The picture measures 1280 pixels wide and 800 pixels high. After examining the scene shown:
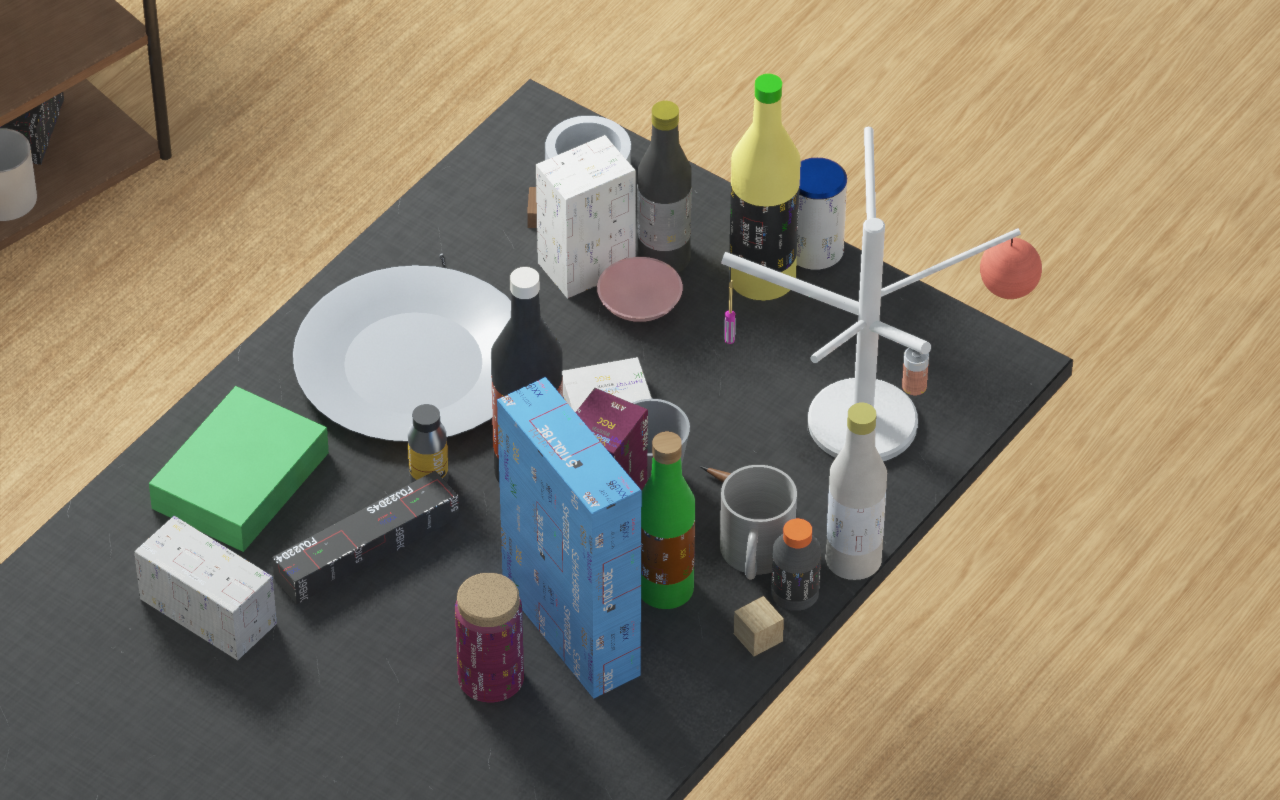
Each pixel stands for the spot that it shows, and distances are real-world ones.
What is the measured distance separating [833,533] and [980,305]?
1375 mm

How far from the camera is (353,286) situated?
5073 millimetres

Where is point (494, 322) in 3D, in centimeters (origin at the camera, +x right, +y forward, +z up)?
(-16.2, 504.6, 8.7)

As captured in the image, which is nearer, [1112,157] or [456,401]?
[456,401]

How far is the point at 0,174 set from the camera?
6.112 m

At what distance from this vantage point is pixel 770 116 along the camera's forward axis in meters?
4.908

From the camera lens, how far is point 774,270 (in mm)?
5055

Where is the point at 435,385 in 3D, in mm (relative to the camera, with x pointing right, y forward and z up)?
(-226, 4993, 16)

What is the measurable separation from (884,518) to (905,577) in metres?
0.913

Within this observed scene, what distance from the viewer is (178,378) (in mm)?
6004

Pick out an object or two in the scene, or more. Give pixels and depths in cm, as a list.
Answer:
- screwdriver [730, 321]: 490.4 cm
- bottle [665, 192]: 501.5 cm

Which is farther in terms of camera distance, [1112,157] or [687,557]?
[1112,157]

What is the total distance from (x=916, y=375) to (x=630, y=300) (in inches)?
17.28

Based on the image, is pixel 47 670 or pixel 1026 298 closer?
pixel 47 670

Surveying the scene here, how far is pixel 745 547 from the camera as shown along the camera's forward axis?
4.787m

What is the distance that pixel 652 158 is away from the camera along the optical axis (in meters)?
5.000

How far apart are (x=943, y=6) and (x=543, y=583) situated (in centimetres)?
203.1

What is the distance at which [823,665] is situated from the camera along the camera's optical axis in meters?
5.677
